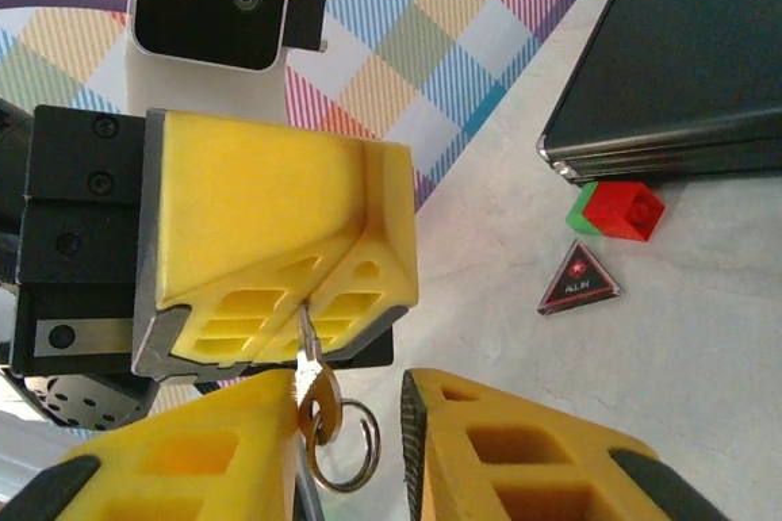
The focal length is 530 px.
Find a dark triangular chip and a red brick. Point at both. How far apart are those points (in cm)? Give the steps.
Dark triangular chip: pixel (579, 282), depth ≈ 40.4 cm
Red brick: pixel (629, 209), depth ≈ 37.9 cm
Offset in the image plane ≈ 6.2 cm
Depth offset = 40.4 − 37.9 = 2.5 cm
Distance = √(offset in the image plane² + depth offset²) = √(6.2² + 2.5²) = 6.7 cm
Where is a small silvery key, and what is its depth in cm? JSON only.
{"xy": [318, 383], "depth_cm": 8.5}
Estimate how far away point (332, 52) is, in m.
0.71
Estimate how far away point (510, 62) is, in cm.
78.3
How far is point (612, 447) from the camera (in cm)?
6.4
